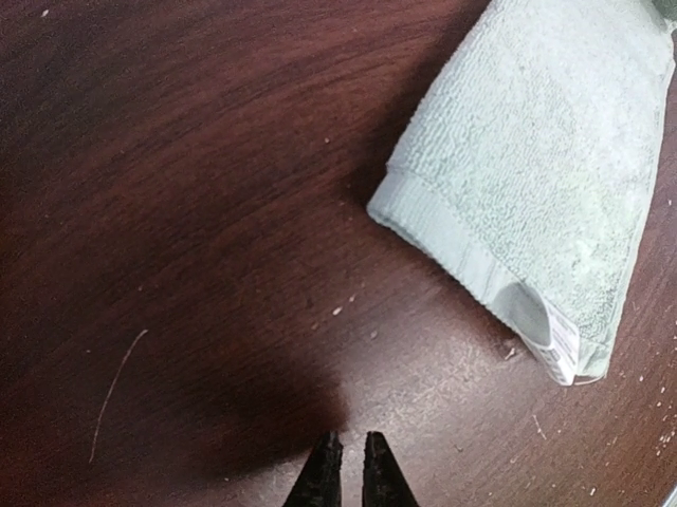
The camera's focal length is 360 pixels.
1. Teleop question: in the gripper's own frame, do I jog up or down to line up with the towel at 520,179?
up
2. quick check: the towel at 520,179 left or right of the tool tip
right
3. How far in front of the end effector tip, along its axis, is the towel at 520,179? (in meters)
0.053 meters
